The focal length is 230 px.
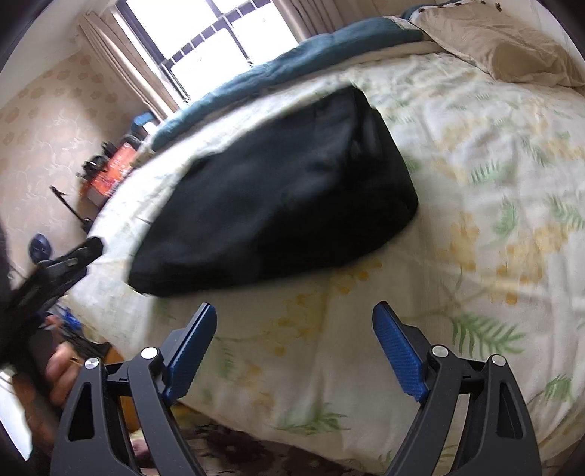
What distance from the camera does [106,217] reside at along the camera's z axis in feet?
2.630

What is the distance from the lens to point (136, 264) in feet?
0.741

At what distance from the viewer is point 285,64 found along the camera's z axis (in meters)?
0.676

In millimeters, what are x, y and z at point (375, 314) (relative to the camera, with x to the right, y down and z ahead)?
(43, 40, 111)

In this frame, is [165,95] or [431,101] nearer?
[431,101]

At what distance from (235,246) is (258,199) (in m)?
0.044

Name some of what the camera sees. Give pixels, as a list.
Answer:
- patterned rug [233, 453]

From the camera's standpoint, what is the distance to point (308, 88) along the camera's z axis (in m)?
0.562

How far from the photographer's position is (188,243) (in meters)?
0.206

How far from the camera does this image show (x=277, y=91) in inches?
27.17

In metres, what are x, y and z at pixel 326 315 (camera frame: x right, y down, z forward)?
(0.024, 0.055, 0.156)

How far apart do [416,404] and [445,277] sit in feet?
0.280

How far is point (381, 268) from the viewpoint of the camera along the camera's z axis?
157 mm

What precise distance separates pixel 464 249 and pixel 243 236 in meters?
0.166

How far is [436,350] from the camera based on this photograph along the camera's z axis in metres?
0.068

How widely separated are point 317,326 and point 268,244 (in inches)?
2.71

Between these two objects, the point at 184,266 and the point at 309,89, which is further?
the point at 309,89

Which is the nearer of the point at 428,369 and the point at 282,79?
the point at 428,369
